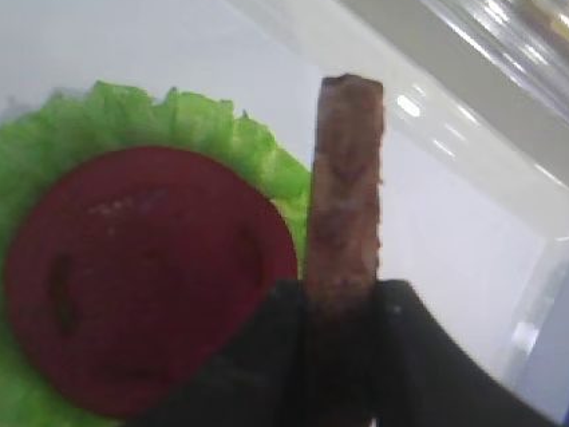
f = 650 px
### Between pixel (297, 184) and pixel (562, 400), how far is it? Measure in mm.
Approx. 141 mm.

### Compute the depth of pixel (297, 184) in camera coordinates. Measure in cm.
Approx. 22.2 cm.

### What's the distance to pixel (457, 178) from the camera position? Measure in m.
Approx. 0.272 m.

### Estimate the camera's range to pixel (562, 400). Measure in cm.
Approx. 25.7 cm.

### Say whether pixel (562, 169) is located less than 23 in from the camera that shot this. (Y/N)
Y.

